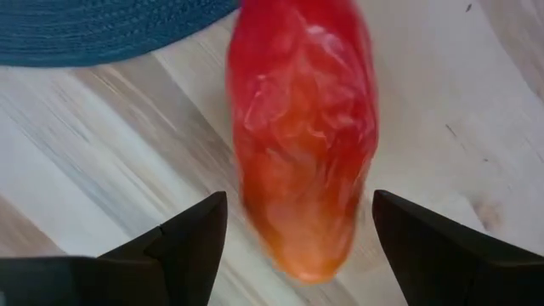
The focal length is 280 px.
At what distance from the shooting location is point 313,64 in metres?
0.096

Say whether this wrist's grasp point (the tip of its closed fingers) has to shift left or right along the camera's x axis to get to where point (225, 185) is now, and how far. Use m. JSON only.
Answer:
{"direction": "left", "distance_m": 0.038}

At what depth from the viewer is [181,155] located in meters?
0.152

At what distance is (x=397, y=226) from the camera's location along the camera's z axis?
0.289 ft

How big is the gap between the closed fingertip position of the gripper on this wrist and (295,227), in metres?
0.010

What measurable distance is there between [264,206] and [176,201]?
2.90 inches

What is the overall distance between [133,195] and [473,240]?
0.162 metres

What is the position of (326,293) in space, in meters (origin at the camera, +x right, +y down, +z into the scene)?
(0.034, 0.089, 0.177)

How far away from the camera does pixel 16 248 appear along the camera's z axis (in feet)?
0.582

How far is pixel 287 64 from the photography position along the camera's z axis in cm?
9.7

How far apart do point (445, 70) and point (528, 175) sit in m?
0.075

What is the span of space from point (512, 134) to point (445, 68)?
0.166 ft

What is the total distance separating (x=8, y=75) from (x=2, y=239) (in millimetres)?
107

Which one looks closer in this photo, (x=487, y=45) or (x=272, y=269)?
(x=487, y=45)

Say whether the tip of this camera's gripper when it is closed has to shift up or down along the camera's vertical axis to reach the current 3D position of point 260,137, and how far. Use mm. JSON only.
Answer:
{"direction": "up", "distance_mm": 26}

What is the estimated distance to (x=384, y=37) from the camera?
0.128m

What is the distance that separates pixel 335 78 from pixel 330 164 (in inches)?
1.23

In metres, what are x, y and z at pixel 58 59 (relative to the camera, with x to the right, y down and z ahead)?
(-0.110, -0.049, 0.138)

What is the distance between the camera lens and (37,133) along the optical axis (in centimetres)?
15.2

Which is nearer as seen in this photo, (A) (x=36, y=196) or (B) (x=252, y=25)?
(B) (x=252, y=25)

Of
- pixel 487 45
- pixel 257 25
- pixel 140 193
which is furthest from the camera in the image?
pixel 140 193

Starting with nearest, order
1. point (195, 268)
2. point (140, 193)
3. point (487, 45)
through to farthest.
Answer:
point (195, 268) < point (487, 45) < point (140, 193)

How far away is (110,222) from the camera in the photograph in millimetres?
168

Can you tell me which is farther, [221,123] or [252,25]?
[221,123]

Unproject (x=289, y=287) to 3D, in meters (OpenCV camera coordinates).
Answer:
(0.009, 0.085, 0.177)

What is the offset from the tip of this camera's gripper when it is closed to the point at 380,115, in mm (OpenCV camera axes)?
(44, -40, 30)

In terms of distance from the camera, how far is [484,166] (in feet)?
0.476
